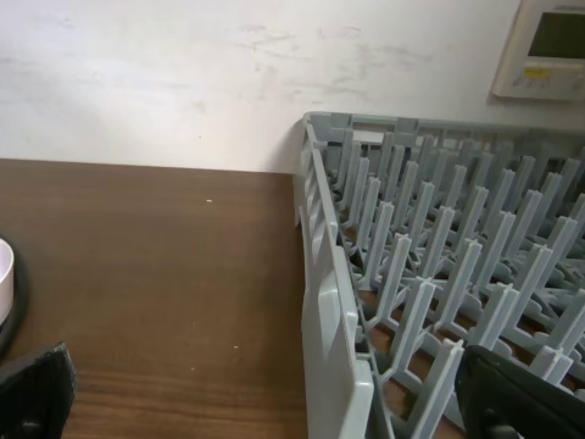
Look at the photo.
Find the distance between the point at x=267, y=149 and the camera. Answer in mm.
The point at x=267, y=149 sits about 602 millimeters away.
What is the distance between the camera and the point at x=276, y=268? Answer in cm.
It's 41.1 centimeters away.
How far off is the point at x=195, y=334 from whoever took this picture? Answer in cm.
Looks like 32.1 centimeters.
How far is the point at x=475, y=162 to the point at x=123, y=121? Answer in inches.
20.2 inches or so.
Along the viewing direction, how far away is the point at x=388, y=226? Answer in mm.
The camera is 361 millimeters from the point at x=388, y=226.
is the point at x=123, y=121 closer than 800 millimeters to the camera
Yes
